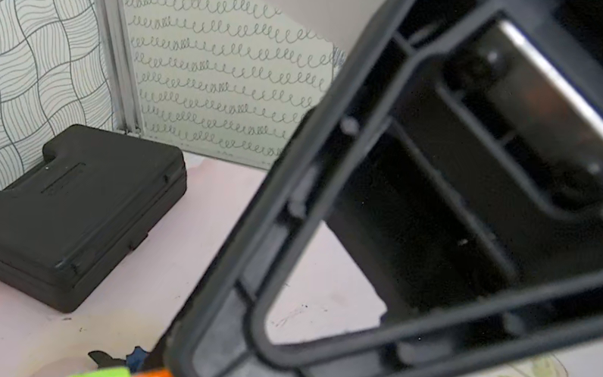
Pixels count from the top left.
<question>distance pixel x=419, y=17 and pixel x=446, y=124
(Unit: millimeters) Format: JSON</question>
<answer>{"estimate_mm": 18}</answer>
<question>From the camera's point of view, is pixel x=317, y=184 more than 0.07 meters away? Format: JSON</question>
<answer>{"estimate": true}</answer>
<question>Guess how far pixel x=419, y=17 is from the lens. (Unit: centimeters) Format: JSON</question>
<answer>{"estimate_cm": 9.8}</answer>
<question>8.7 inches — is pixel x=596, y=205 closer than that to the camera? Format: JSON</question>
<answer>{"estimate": true}</answer>
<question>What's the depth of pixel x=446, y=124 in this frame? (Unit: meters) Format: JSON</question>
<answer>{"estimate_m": 0.100}</answer>
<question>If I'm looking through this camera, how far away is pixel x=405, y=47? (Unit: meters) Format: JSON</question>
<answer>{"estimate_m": 0.092}</answer>
